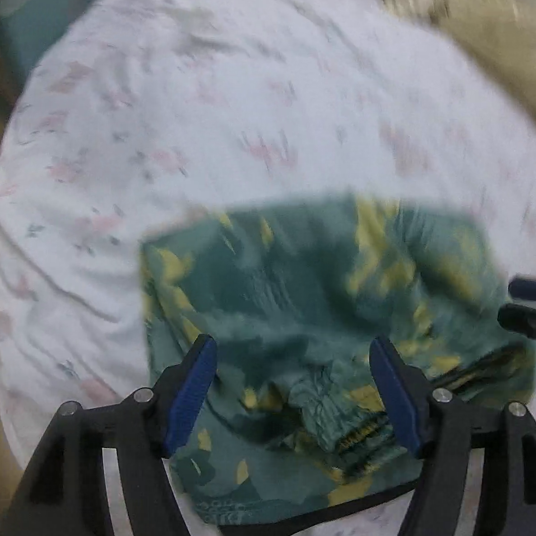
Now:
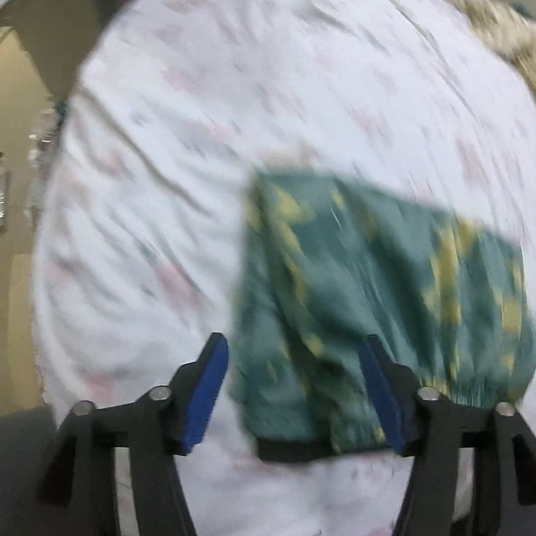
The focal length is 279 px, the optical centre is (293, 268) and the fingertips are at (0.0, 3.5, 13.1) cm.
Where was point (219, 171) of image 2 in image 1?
[108, 266]
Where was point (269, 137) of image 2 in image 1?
[150, 210]
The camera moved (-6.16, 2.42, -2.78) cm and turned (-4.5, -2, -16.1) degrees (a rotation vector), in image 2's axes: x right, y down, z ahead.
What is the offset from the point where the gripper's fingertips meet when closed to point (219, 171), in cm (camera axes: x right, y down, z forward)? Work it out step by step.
In image 1: (108, 266)
Lens distortion: too large to triangulate
Depth by eye: about 19.6 cm
Right of the camera: about -5.5 cm
Down from the camera: about -7.3 cm
Offset = (right, down, depth) - fingertips = (-5.5, -7.3, 19.6) - (0.0, 3.5, 13.1) = (-5.5, -10.8, 6.5) cm
Would closing now pinch that exact spot? no
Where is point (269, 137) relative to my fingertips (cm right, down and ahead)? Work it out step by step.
In image 1: (150, 210)
Lens distortion: too large to triangulate
Depth by eye: about 21.5 cm
Right of the camera: about -2.0 cm
Down from the camera: about -10.9 cm
Offset = (right, down, depth) - fingertips = (-2.0, -10.9, 21.5) - (0.0, 3.5, 13.1) = (-2.0, -14.4, 8.4) cm
Would closing now pinch that exact spot? no
